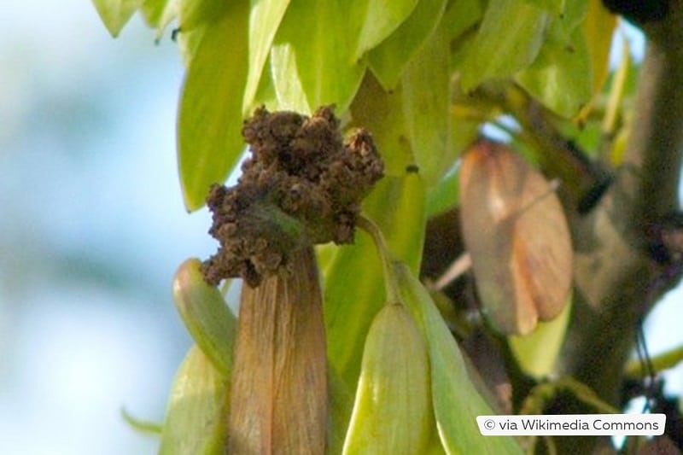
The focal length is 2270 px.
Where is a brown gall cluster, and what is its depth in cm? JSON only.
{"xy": [289, 192], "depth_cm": 18.9}
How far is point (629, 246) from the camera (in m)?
0.247
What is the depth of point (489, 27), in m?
0.205
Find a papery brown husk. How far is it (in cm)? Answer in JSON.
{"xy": [280, 364], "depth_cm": 19.1}
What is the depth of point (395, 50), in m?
0.203
